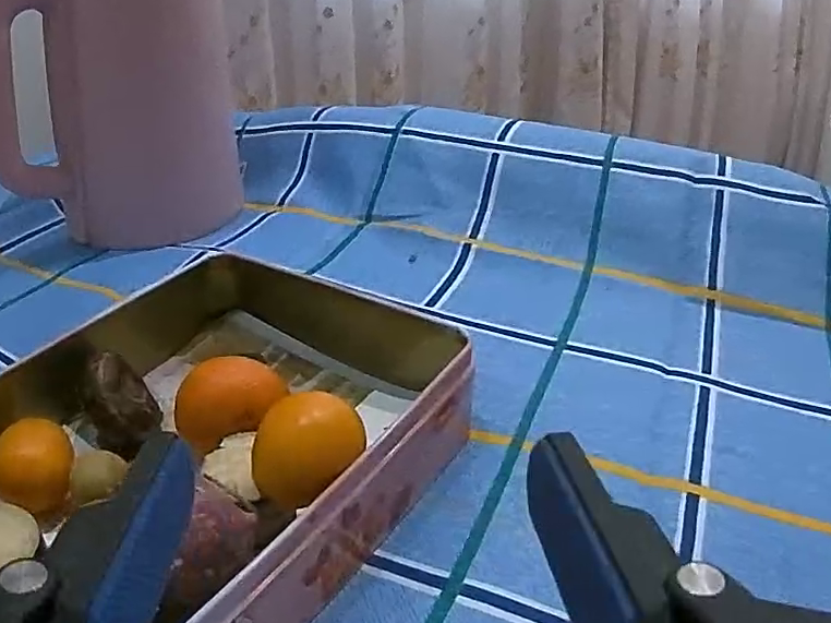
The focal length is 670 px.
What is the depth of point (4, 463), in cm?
22.4
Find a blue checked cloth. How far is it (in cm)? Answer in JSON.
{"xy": [782, 368], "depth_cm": 29.4}
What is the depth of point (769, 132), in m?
1.824
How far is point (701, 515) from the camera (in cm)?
22.0
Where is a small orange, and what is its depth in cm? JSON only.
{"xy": [309, 436], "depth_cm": 20.2}
